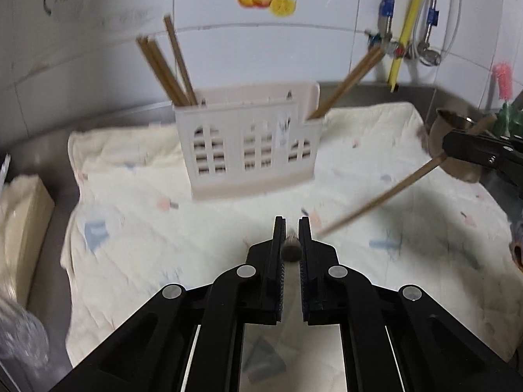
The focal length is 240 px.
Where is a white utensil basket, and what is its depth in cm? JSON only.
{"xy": [247, 141], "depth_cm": 29.0}
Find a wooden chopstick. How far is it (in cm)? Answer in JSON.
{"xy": [191, 95], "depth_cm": 23.5}
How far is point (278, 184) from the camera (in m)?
0.351
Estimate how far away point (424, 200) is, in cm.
35.3
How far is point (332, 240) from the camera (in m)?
0.287
